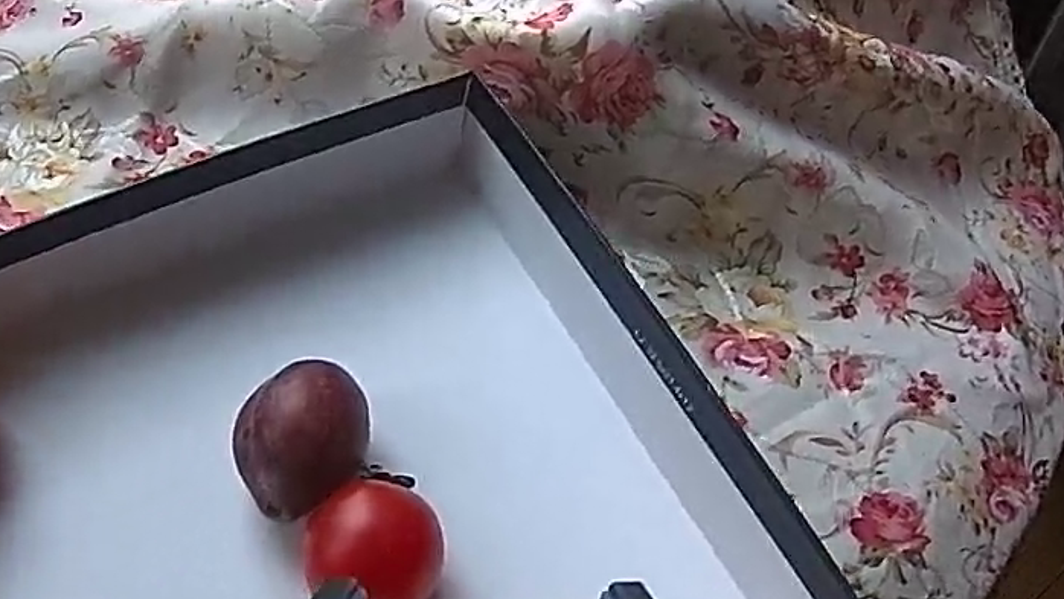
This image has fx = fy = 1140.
Compare the white tray at <398, 241> with the plum at <305, 419>: which one is closer to the camera?
=> the plum
What's the grasp width for the plum at <305, 419>?
=> 36 mm
I'd like the distance from the camera to the red tomato at <372, 537>.
=> 259 mm
how far away is the plum at <305, 419> from the white tray at <398, 241>
=> 85 mm
